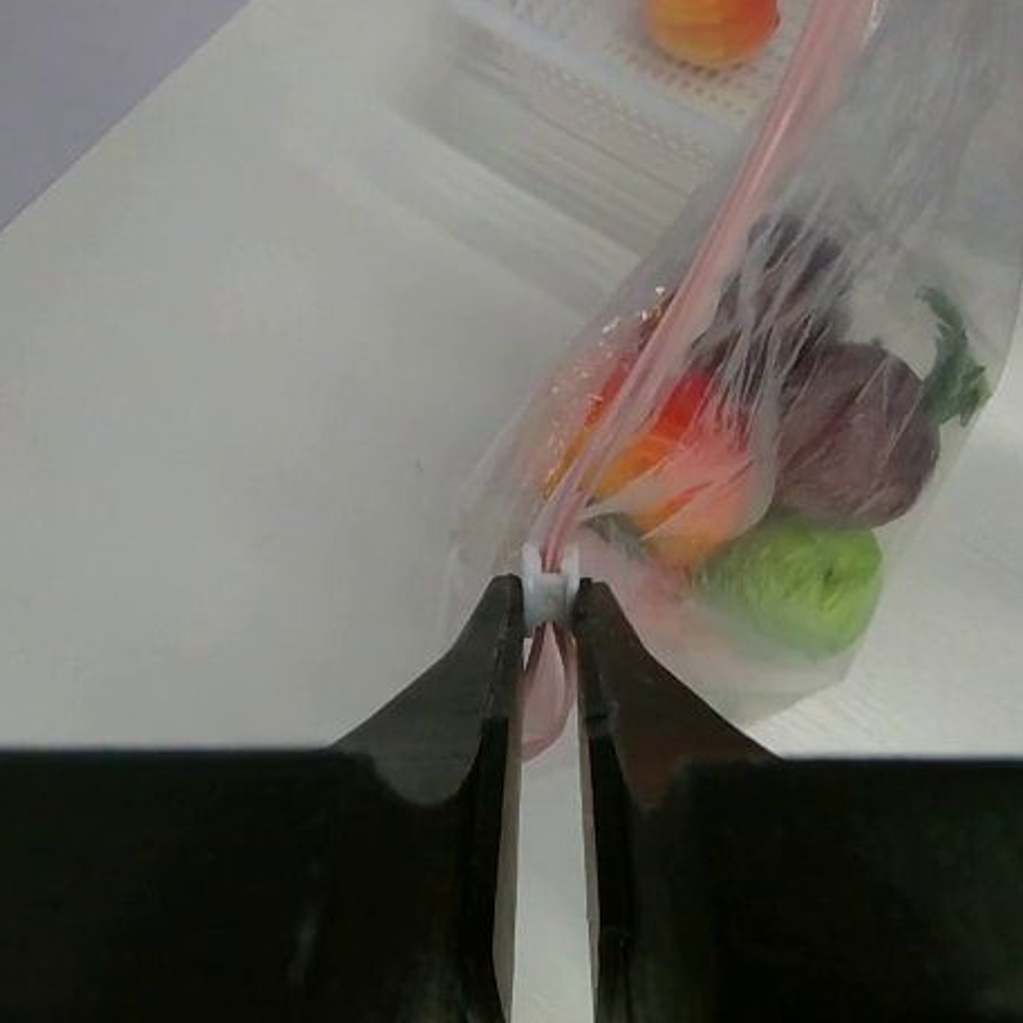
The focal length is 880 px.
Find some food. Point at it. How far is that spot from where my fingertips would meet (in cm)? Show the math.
Where the fingertips would meet: at (558, 607), depth: about 14.9 cm
Food: at (712, 16), depth: about 46.7 cm
Forward = object depth - fingertip depth = 46.7 - 14.9 = 31.8 cm
Right of the fingertips: about 7.9 cm
Down from the fingertips: about -27.7 cm
Total distance = sqrt(forward^2 + right^2 + down^2) = sqrt(31.8^2 + 7.9^2 + (-27.7)^2) = 42.9 cm
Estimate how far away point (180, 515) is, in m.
0.460
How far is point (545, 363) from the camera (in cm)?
47.3
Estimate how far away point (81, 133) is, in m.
0.530
